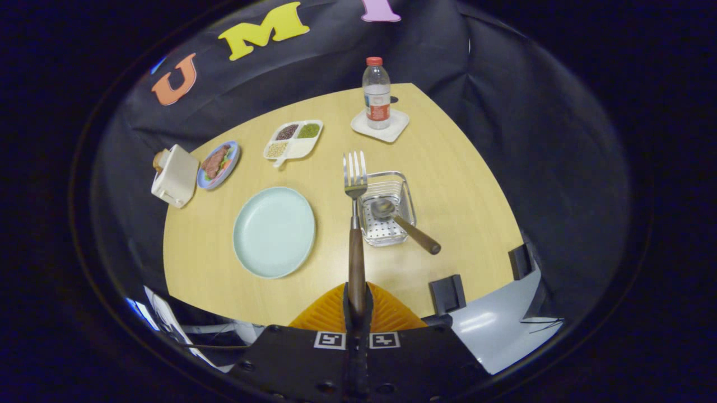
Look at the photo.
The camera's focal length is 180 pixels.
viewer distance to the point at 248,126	56 centimeters.
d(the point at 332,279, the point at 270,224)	19 centimeters.
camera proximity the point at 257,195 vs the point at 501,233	The point at 501,233.
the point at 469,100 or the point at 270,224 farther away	The point at 469,100.
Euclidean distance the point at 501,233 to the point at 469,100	82 centimeters.
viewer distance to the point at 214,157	43 centimeters.
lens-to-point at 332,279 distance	30 centimeters.
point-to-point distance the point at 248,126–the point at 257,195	46 centimeters.
